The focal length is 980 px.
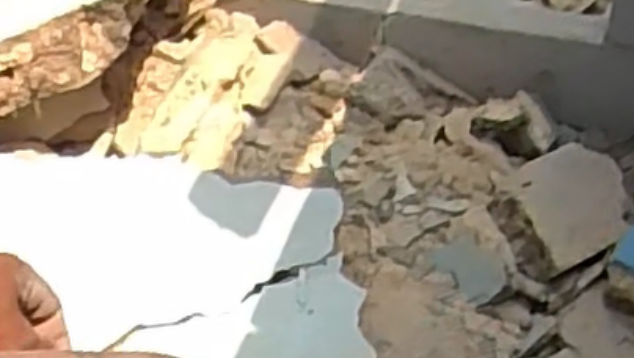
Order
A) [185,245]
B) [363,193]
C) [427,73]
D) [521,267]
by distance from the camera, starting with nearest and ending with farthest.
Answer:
[185,245], [521,267], [363,193], [427,73]

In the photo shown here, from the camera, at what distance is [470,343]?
54.72 inches

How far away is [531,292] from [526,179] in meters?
0.176

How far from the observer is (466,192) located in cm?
157.5

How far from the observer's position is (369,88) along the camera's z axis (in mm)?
1712

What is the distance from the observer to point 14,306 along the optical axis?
0.570 meters

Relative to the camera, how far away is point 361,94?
1.702 m

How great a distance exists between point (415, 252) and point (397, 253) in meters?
0.026

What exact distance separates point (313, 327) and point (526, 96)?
65.4cm

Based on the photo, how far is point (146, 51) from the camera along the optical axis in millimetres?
1688

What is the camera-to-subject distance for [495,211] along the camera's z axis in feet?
4.877

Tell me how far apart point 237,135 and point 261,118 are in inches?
3.06

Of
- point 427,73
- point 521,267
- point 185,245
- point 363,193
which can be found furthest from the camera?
point 427,73

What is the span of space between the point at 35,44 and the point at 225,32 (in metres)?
0.496

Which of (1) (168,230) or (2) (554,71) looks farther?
(2) (554,71)

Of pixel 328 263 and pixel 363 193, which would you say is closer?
pixel 328 263

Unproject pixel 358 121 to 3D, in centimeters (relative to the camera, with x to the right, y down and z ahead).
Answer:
(7.1, -9.8, 168.4)

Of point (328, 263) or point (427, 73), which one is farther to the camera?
point (427, 73)

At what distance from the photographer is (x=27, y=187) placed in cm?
128.4

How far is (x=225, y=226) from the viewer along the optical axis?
1.328 metres

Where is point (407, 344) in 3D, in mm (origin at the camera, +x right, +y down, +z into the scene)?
(128, 234, 1384)

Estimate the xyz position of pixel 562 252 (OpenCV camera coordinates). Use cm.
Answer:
(35.3, 10.5, 141.5)

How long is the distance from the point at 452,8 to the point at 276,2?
1.053 feet
